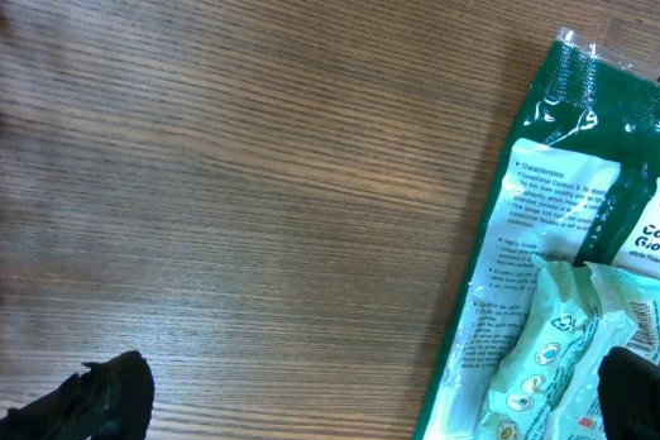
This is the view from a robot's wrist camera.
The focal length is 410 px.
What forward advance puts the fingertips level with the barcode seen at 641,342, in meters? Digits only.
0.072
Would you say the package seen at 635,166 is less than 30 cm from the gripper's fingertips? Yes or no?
yes
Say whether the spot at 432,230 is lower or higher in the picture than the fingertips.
higher
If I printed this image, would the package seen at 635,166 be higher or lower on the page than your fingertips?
higher
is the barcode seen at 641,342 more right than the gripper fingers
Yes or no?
yes
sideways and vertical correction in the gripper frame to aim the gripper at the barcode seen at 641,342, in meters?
right by 0.116 / down by 0.055
